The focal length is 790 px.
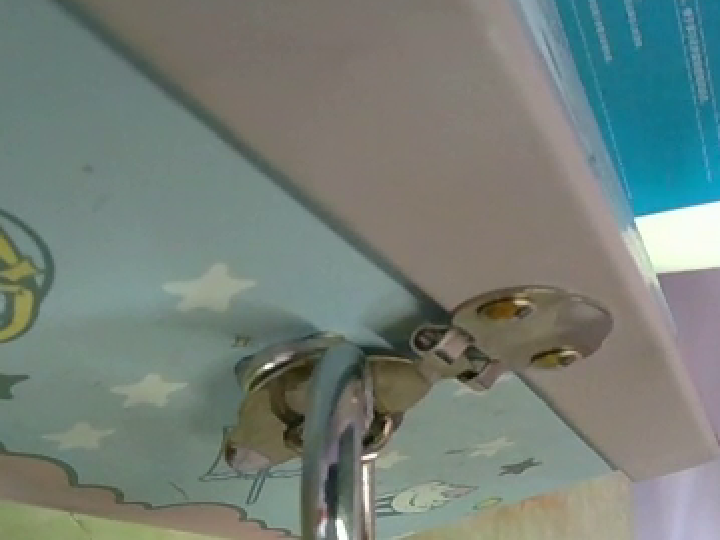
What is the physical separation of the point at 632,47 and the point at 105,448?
0.272m

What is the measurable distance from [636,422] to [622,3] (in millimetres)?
225

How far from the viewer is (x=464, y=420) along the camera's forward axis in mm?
94

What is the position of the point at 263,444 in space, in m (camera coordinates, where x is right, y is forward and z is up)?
(-0.010, 0.081, -0.018)

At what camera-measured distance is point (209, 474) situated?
0.096m

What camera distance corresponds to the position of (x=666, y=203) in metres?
0.353

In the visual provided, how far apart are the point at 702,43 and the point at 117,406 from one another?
0.918 feet

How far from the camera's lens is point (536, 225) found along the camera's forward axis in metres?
0.063

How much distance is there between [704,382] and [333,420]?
695mm

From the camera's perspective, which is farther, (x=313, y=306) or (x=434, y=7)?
(x=313, y=306)

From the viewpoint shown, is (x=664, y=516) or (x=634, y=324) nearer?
(x=634, y=324)

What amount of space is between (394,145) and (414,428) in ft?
0.159

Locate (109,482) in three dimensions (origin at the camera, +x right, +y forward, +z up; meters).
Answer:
(-0.031, 0.094, -0.026)

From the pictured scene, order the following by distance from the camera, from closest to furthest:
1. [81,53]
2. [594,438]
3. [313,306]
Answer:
[81,53]
[313,306]
[594,438]

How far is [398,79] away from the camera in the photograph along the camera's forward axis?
49 mm

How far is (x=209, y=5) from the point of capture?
0.142 ft

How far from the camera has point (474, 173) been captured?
0.187ft

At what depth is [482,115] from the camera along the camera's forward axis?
2.07 inches

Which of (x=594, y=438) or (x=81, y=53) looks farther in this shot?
(x=594, y=438)

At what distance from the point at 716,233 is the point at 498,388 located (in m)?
0.308

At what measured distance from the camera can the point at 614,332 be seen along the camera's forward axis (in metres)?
0.080

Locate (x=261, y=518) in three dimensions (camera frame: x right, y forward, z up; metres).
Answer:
(-0.015, 0.115, -0.037)

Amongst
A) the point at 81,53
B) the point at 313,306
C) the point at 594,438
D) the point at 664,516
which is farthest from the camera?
the point at 664,516
